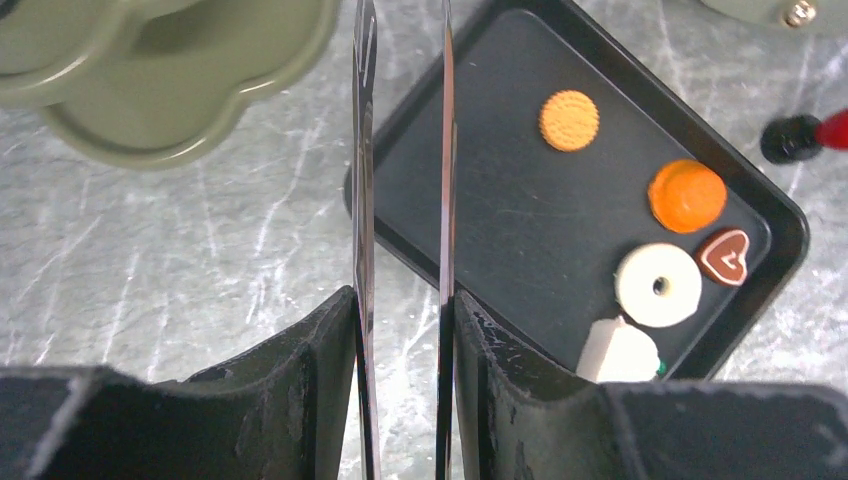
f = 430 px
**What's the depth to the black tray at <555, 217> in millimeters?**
365

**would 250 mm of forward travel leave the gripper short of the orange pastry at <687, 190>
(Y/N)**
N.

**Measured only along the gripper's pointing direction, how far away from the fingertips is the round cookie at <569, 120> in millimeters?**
218

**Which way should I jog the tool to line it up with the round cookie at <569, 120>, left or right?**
right

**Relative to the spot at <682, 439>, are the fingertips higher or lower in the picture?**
Higher.

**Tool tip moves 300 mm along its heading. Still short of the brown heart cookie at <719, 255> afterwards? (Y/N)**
N.

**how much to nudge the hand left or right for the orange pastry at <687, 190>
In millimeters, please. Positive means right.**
+219

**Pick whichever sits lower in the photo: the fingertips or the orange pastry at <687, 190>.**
The fingertips.

